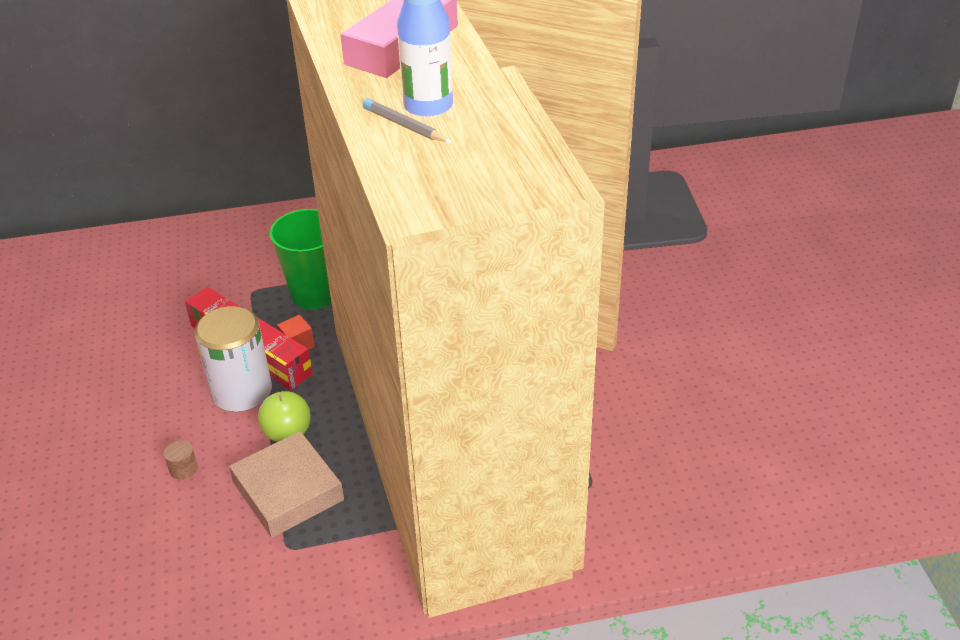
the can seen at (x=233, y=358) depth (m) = 1.30
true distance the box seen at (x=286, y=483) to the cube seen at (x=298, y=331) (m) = 0.24
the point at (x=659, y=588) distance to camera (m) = 1.16
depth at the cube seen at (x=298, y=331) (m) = 1.42
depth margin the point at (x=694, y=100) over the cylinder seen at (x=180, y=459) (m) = 0.25
